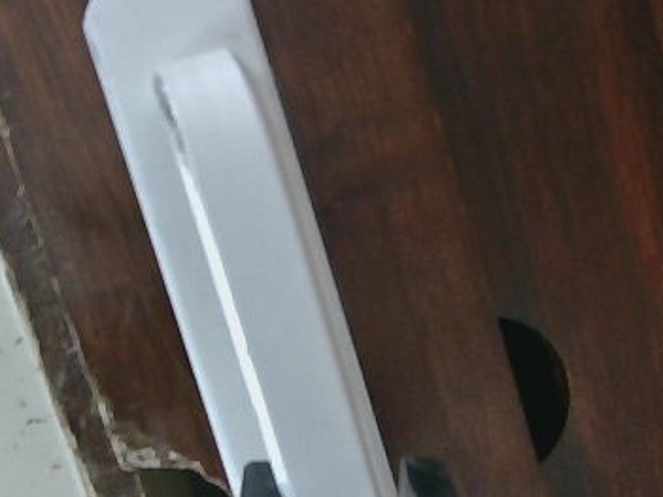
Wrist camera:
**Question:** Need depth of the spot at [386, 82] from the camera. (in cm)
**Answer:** 19.8

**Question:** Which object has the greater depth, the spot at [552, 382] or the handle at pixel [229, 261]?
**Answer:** spot at [552, 382]

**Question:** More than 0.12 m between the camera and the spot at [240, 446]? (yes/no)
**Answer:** Yes

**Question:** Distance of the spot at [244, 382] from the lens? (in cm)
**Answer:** 15.6

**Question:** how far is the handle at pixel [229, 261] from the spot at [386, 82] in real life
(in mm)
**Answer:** 74

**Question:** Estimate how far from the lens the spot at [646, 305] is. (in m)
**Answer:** 0.213

